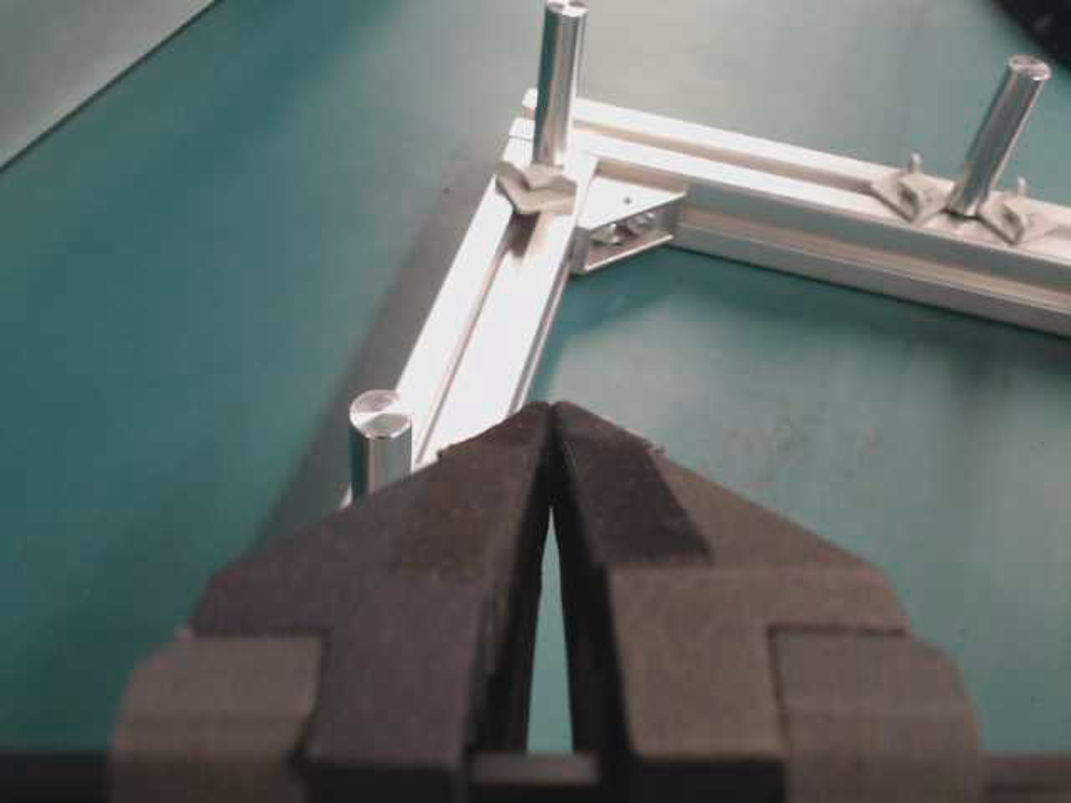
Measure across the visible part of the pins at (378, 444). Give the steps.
Physical span ≈ 1.1 cm
Endpoints: (348, 444), (410, 444)
Span in pixels = 410 - 348 = 62 px
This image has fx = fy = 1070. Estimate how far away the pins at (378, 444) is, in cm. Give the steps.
Distance = focal length * physical span / span in pixels = 1070 * 1.1 / 62 = 19.0 cm
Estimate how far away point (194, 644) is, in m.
0.073
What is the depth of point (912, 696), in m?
0.068
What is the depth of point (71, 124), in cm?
38.6
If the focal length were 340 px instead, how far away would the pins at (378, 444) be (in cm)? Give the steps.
Distance = focal length * physical span / span in pixels = 340 * 1.1 / 62 = 6.0 cm
